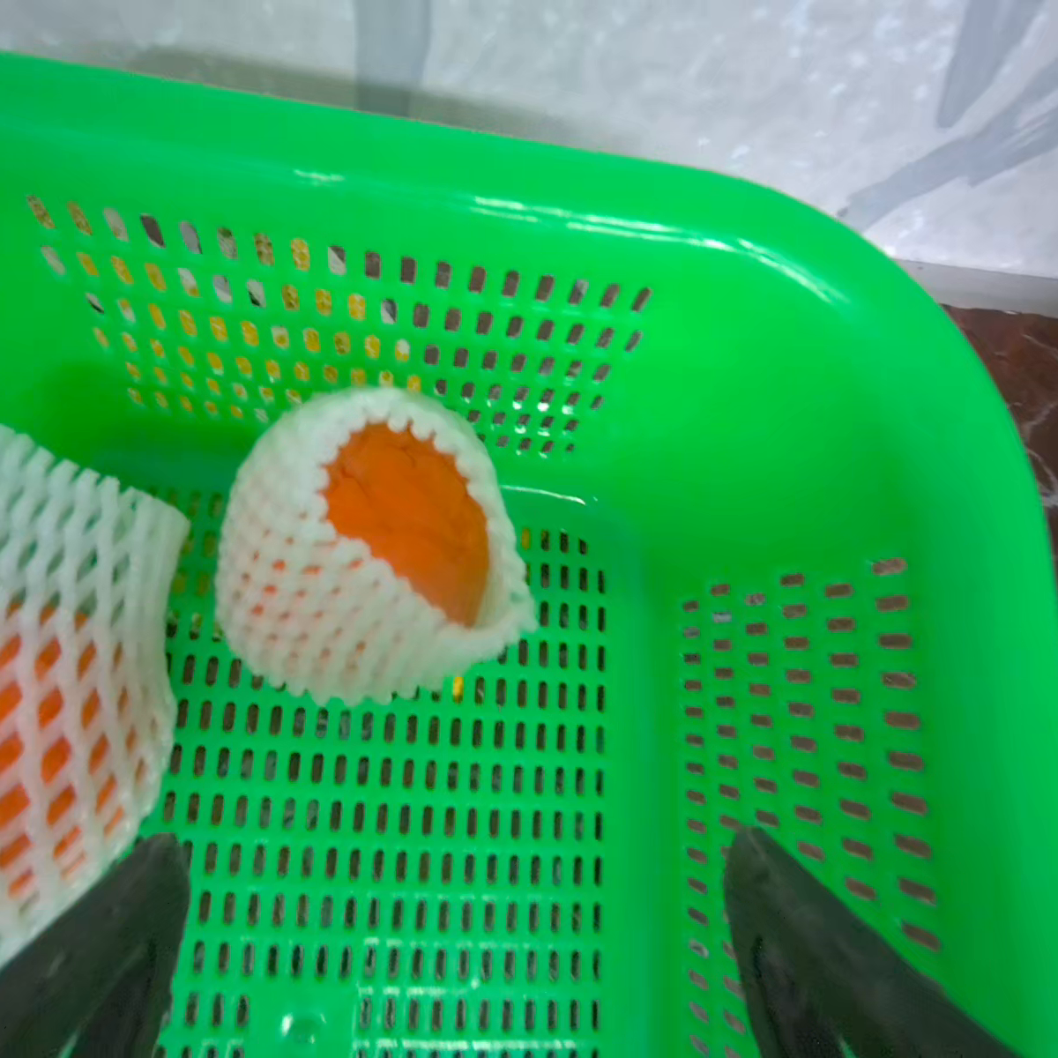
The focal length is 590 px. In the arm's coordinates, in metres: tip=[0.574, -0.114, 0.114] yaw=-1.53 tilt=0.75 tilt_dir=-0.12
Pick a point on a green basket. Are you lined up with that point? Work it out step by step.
Green basket: pixel (801, 413)
Where the gripper would land, going straight down: (413, 790)
Error right in the picture ≈ 0.078 m
Error up in the picture ≈ 0.080 m
Picture right, in the arm's axes = (cos(yaw), sin(yaw)) = (cos(-1.53), sin(-1.53)) = (0.041, -0.999)
Picture up, in the arm's axes = (-sin(yaw), cos(yaw)) = (0.999, 0.041)
Move = error right * picture right + error up * picture up = 0.078 * (0.041, -0.999) + 0.080 * (0.999, 0.041) = (0.083, -0.075) m
New position = tip + move = (0.574, -0.114) + (0.083, -0.075) = (0.657, -0.189) m
Distance to move = sqrt(0.083^2 + (-0.075)^2) = 0.112 m
Lined up (within 0.02 m)? 0.112 >= 0.02, so no
